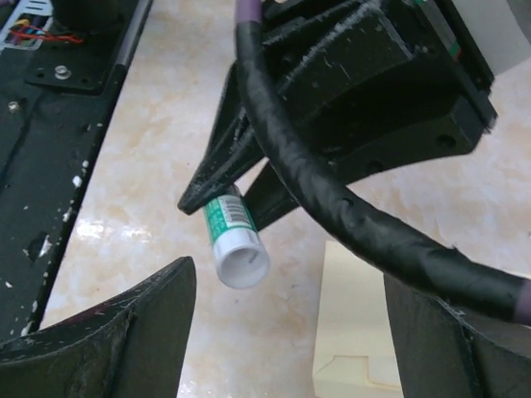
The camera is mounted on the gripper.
Prompt: how much to nudge the hand left or right for the small white cap near 240,253
Response: 1.8 cm left

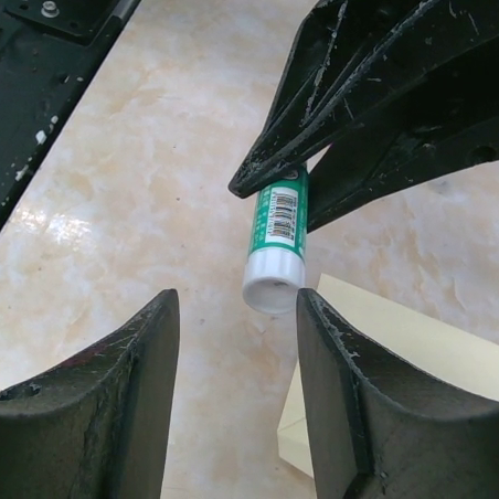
Prompt: how much to nudge the hand left or right for the small white cap
Response: 1.1 cm right

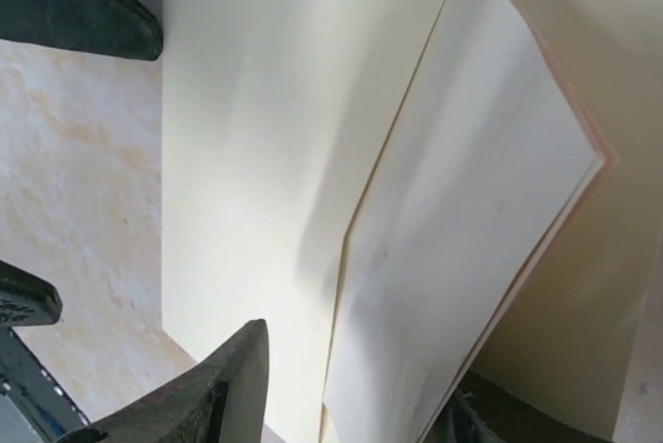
Prompt: how much to nudge the hand left or right for the whiter sheet near 488,162
Response: 3.1 cm right

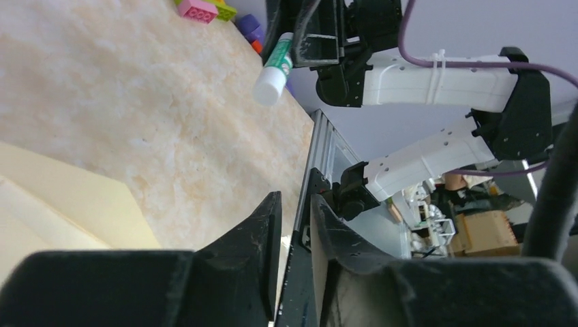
Prompt: how much to nudge the hand left or right for the white cylinder
Response: 1.5 cm left

